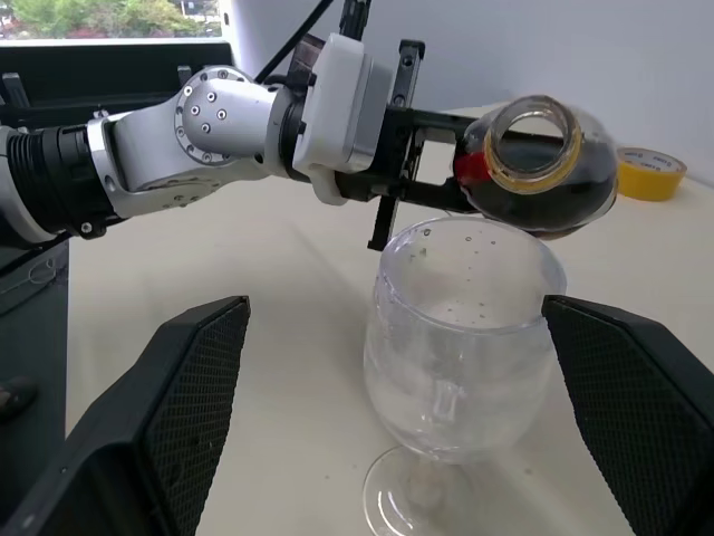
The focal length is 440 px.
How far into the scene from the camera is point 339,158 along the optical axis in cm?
19.2

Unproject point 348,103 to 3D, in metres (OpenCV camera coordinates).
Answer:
(-0.001, -0.067, 0.178)

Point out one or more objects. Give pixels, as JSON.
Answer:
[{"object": "drink", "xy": [557, 194]}]

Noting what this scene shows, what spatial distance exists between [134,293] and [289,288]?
13.2 cm

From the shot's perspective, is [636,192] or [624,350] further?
[636,192]

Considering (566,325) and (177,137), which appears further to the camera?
(177,137)

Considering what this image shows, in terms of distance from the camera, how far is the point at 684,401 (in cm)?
6.1

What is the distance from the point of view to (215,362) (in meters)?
0.081

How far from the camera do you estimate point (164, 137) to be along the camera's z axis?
0.250m

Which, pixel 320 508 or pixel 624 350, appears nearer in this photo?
pixel 624 350

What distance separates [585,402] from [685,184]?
667 mm

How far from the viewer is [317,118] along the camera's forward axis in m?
0.181

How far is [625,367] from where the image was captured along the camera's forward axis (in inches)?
2.91

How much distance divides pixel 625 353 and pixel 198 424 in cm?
7.2

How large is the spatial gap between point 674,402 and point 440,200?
0.574 feet

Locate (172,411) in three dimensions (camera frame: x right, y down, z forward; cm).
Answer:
(-2.6, 2.1, 6.3)

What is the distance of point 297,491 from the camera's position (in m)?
0.249

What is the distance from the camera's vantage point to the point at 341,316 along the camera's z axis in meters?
0.362
